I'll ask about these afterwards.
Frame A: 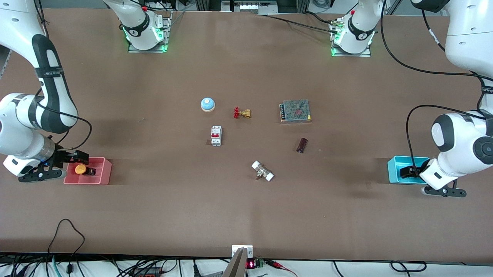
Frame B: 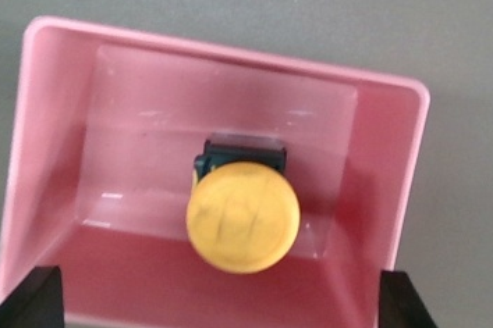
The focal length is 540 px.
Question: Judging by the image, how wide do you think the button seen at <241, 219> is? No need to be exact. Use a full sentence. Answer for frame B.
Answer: The true width of the button seen at <241, 219> is 38 millimetres.

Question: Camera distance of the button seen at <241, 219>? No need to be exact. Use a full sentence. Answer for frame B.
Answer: Seen from the camera, the button seen at <241, 219> lies at a depth of 183 millimetres.

